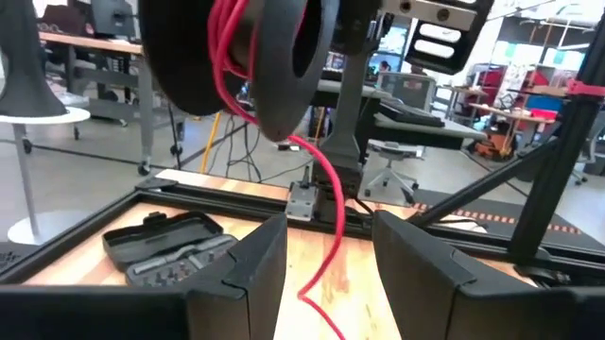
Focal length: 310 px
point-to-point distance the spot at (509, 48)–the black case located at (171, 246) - 561 centimeters
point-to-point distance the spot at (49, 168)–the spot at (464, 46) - 308 centimeters
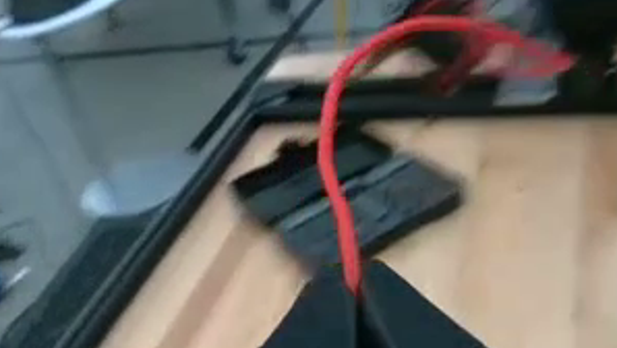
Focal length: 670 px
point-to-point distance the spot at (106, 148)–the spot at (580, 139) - 214 centimeters
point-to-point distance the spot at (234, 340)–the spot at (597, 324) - 26 centimeters
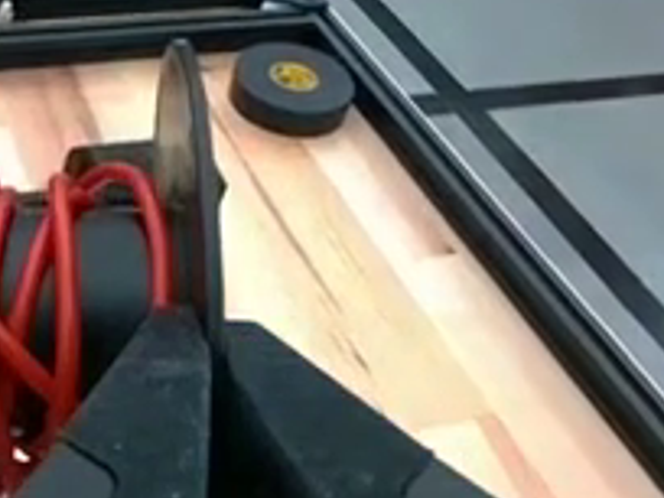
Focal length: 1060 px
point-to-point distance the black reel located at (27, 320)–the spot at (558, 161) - 209 centimeters
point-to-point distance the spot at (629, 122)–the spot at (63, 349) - 232 centimeters
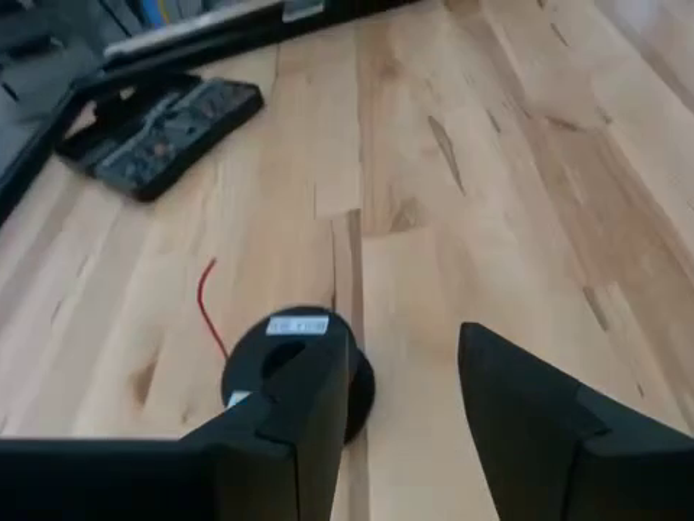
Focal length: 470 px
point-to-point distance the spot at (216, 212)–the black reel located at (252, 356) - 18 centimeters
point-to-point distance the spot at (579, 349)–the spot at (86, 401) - 28 centimeters
